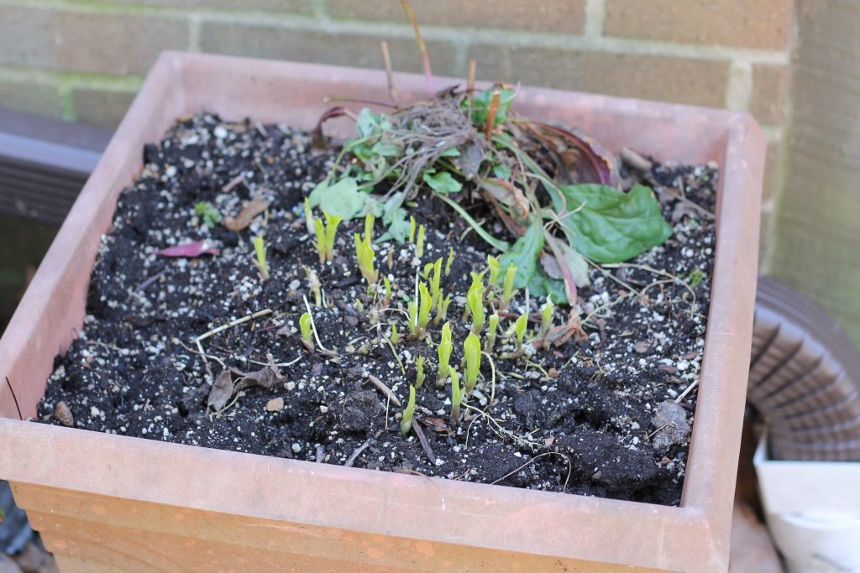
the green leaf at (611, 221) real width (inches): 1.8
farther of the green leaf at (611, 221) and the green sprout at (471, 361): green leaf
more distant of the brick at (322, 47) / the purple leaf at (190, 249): brick
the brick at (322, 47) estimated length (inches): 7.8
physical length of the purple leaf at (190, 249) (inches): 1.6
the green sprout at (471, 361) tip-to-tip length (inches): 1.3
